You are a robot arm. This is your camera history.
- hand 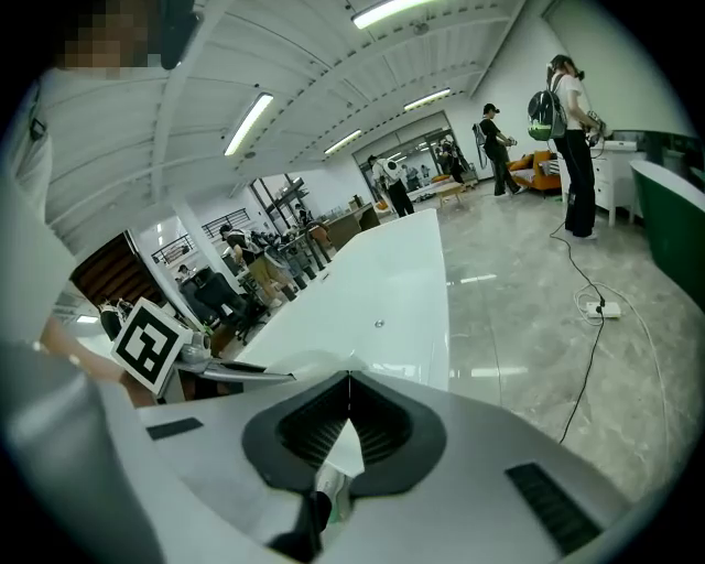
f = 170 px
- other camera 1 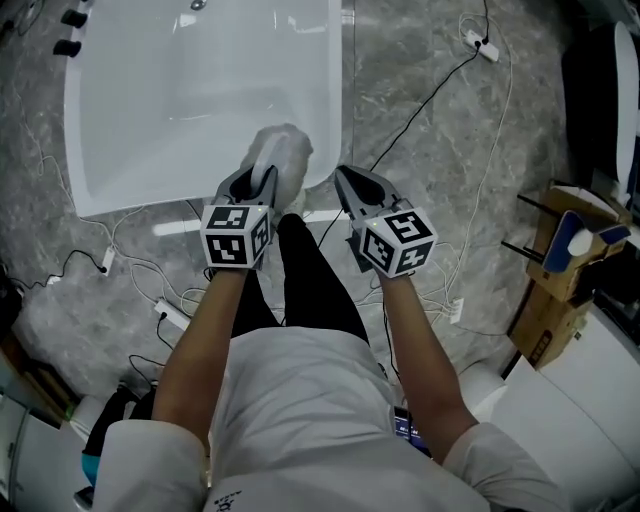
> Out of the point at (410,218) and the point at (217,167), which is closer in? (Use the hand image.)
The point at (410,218).
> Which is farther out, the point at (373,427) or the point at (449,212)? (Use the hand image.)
The point at (449,212).
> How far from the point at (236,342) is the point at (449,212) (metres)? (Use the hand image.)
Approx. 4.17 m.
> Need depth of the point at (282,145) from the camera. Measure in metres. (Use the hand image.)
Approx. 2.72 m.
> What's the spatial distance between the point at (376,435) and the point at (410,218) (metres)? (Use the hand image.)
Approx. 1.31 m.
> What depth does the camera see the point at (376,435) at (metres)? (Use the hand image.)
Approx. 0.07 m.
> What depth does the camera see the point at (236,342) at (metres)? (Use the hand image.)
Approx. 2.18 m.
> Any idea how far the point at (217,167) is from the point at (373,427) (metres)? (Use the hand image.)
Approx. 3.93 m.
